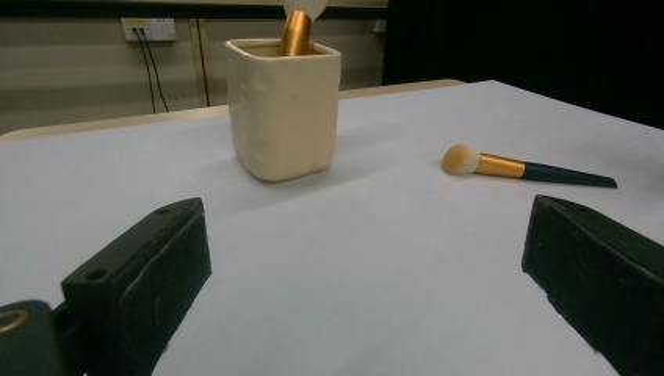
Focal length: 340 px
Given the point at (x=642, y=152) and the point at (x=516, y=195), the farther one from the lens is the point at (x=642, y=152).
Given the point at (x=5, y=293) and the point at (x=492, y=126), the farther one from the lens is the point at (x=492, y=126).
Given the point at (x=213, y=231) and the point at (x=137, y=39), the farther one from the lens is the point at (x=137, y=39).
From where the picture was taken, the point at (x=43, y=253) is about 21.8 centimetres away.
